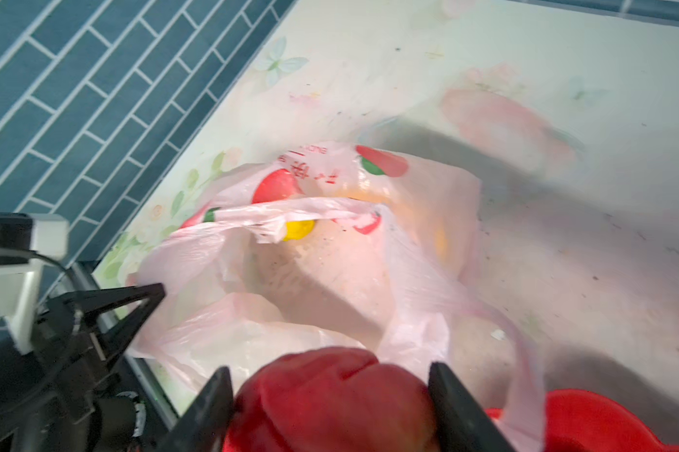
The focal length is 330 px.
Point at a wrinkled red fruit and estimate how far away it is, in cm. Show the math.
Location: (332, 409)
Edges: (238, 410), (432, 410)
Apparent size = 432 - 238 = 194 px
True size ~ 4.7 cm
Distance = focal length * true size / apparent size = 330 * 4.7 / 194 = 8.0 cm
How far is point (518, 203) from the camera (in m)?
0.38
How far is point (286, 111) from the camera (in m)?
0.57
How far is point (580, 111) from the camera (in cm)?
39.5
